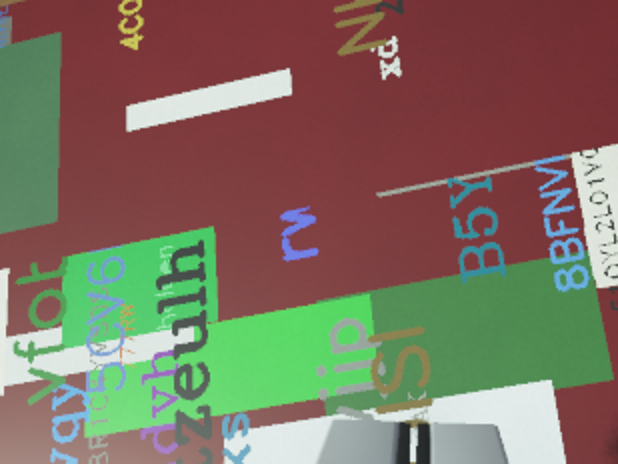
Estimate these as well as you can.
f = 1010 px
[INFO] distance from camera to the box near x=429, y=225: 18.8 cm
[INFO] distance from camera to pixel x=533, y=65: 18.9 cm
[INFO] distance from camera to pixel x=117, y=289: 20.7 cm
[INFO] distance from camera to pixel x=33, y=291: 21.3 cm
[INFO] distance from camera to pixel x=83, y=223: 21.4 cm
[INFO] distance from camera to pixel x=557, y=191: 18.1 cm
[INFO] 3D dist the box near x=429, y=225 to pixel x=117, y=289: 6.4 cm
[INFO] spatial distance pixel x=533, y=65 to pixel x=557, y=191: 2.6 cm
